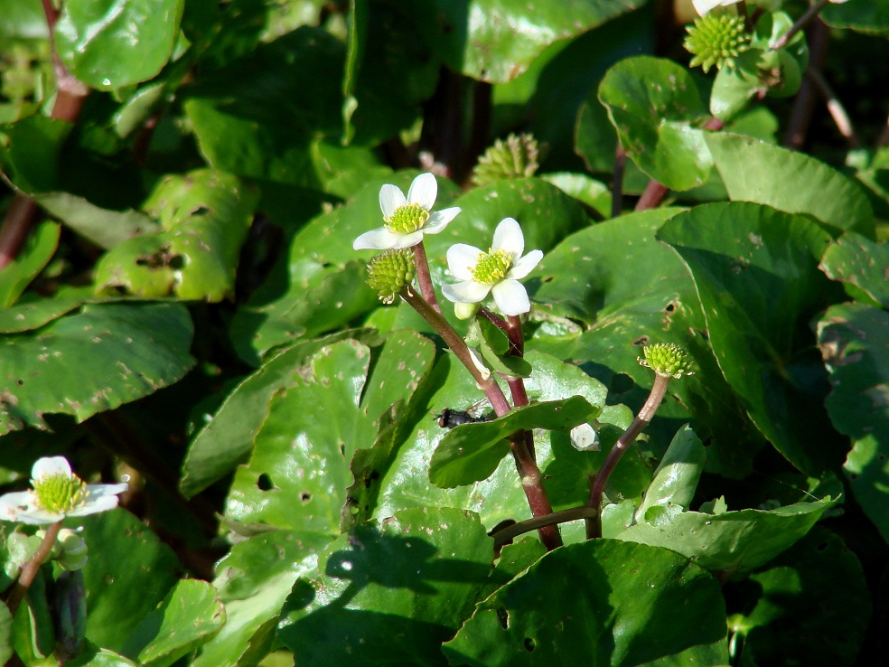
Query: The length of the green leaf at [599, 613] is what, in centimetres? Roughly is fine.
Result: 4cm.
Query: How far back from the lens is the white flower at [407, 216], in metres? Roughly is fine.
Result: 0.19m.
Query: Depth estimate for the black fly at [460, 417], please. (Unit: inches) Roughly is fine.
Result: 8in.
